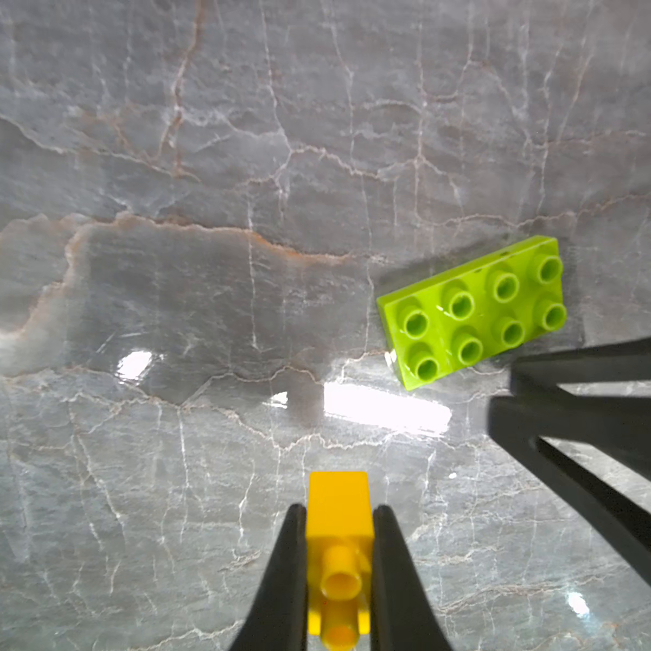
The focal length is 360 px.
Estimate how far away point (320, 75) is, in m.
0.104
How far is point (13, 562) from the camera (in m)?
0.127
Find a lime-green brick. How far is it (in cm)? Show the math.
Pixel: (490, 304)
Edges: (390, 345), (560, 278)
Size in the image = √((560 - 390)² + (345 - 278)²) = 183 px
True size ≈ 6.3 cm
Distance from the camera = focal length × true size / size in the image = 360 × 6.3 / 183 = 12.4 cm
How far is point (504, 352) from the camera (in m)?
0.142
